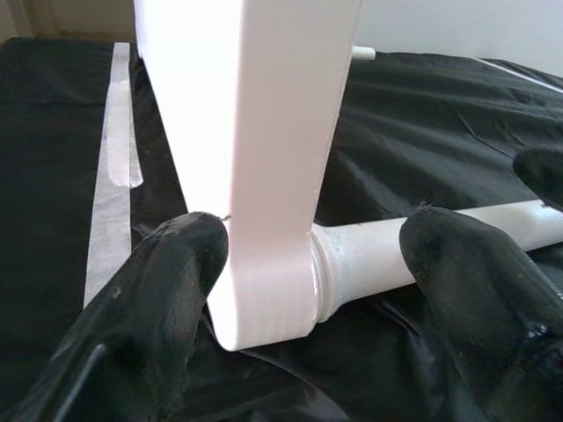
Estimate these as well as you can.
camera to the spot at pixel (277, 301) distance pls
Approximately 0.153 m.
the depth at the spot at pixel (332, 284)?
0.163 m or so.
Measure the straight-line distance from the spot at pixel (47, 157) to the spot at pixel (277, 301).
Somewhere around 0.251 m.
